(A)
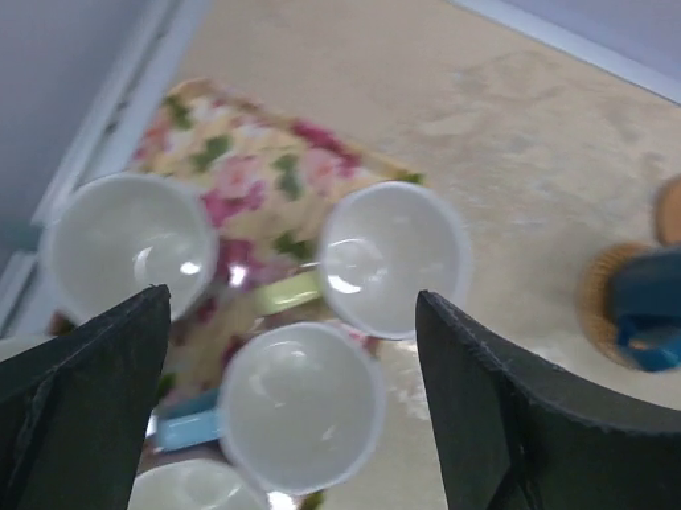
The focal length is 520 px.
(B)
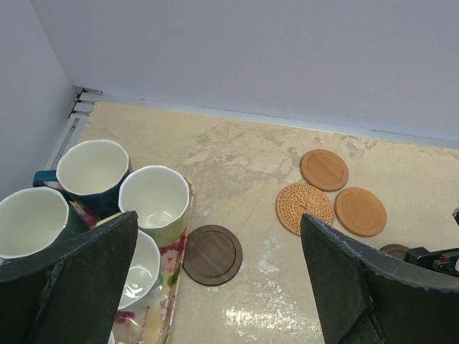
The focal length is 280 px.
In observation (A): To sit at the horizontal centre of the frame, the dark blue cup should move left.
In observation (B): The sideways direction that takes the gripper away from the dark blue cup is right.
